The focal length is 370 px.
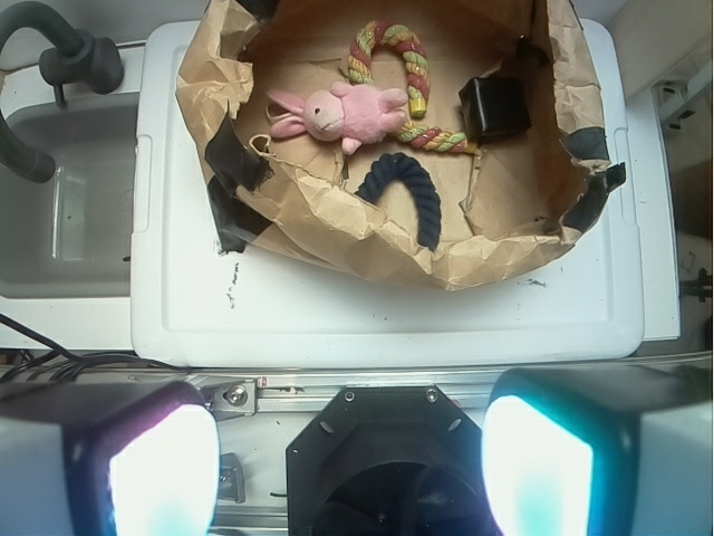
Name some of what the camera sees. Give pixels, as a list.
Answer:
- paper basin (335, 228)
- rope (418, 85)

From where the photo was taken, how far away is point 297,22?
0.932ft

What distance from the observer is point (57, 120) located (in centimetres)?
31.7

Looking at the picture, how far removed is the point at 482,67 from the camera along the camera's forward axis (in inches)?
11.48

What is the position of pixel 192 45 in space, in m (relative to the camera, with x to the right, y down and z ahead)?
(-0.082, -0.128, 0.198)

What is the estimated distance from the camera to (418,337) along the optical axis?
282 millimetres

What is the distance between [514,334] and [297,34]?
296 mm

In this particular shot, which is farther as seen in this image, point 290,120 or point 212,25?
point 290,120

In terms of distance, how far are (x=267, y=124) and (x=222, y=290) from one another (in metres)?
0.136

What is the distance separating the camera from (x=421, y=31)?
289mm

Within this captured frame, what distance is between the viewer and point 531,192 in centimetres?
28.2

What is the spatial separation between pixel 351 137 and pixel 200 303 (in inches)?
6.75

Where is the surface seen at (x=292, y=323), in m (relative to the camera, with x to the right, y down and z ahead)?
(-0.036, 0.038, 0.284)

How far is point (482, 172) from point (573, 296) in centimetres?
12.2

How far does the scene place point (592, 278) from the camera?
0.285 m

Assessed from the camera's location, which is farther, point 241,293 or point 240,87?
point 241,293

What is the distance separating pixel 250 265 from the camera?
11.34 inches

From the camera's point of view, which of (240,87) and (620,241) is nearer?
(240,87)
